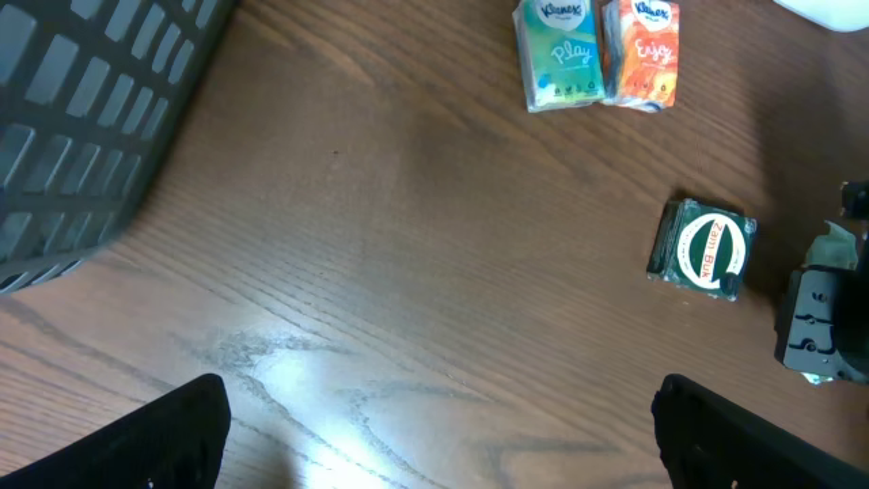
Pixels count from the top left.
my fingertips and the printed packet near x=641, y=21: how far apart? (in m) Tell me briefly.
Answer: I'd put it at 0.314 m.
How far does the camera sit from the dark green packet near x=698, y=260? (in m) Tell me briefly.
Answer: I'd say 0.324 m.
Which way is the dark green packet near x=698, y=260 from the gripper, left or right? Tell me briefly.
Answer: Pretty sure it's right.
